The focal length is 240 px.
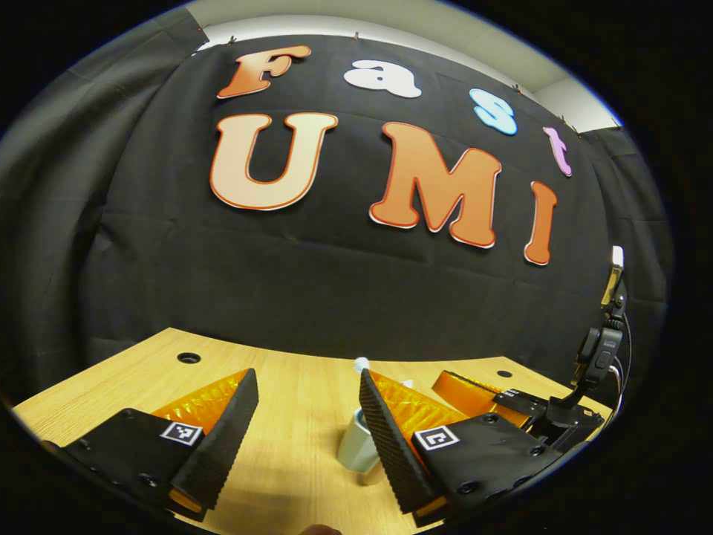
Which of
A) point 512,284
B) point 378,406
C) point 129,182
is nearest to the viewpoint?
point 378,406

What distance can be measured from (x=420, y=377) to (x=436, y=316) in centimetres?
20.7

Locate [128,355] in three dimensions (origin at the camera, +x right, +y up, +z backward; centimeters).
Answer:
(-48.4, -22.3, -30.0)

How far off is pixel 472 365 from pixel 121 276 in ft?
3.798

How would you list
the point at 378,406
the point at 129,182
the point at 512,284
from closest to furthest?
the point at 378,406 < the point at 129,182 < the point at 512,284

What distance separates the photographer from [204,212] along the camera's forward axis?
0.530 meters

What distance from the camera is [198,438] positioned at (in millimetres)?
48

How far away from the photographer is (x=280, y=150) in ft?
1.818

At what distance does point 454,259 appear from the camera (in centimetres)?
65.4

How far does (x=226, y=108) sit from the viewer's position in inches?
20.09

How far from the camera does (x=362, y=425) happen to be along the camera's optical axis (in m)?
0.241

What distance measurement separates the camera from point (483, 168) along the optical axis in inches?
25.02

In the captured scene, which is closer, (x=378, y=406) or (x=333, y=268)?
(x=378, y=406)

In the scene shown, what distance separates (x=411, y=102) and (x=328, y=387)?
961 mm

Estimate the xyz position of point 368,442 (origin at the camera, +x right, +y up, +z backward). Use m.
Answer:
(0.029, -0.242, -0.218)

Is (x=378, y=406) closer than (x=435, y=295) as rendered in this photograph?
Yes

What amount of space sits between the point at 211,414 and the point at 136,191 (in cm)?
71.3

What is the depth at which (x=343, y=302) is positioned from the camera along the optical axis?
62.3 centimetres

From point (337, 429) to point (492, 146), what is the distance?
3.289 ft

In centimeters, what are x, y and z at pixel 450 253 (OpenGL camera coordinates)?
(27.3, 4.7, -64.9)

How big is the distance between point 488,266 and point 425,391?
45.5 centimetres

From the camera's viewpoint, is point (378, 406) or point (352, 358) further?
point (352, 358)

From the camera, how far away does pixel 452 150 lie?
0.622 meters
